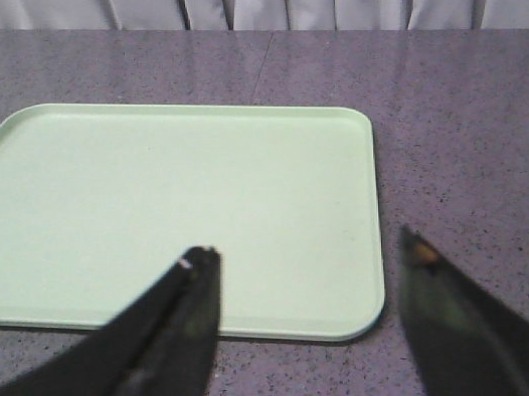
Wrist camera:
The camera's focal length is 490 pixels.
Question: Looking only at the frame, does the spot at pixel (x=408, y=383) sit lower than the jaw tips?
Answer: Yes.

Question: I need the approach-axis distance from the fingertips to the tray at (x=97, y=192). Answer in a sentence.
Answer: The forward offset of the tray from the gripper's fingertips along the gripper's axis is 28.9 cm.

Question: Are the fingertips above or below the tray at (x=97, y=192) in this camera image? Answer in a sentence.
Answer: The fingertips appear below the tray at (x=97, y=192) in the camera image.

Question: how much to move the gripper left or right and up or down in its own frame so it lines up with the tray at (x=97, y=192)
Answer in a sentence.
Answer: To center the tray at (x=97, y=192) on the tool axis, the gripper moves 17.8 cm to the left and 12.0 cm down.

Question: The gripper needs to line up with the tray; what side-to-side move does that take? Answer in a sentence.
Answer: The left/right gap between the gripper fingers and the tray measures 17.8 cm to the left.

